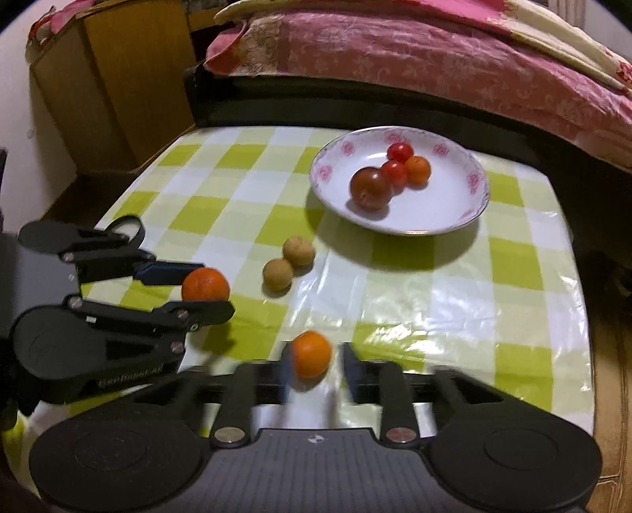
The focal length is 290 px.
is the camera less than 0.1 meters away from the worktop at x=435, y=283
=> no
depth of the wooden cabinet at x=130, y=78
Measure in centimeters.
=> 51.5 centimeters
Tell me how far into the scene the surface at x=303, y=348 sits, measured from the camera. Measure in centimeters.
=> 15.3 centimeters
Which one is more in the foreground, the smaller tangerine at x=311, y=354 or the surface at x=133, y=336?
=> the surface at x=133, y=336
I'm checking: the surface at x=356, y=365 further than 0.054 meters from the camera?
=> yes
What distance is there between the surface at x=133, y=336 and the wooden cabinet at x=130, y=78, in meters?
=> 0.800 meters
